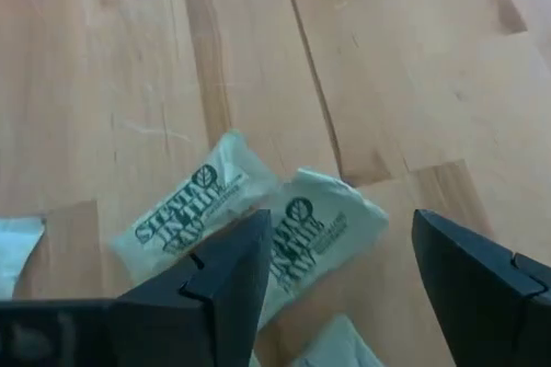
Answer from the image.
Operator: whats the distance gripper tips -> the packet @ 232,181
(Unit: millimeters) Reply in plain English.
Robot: The packet @ 232,181 lies roughly 45 mm from the fingertips.
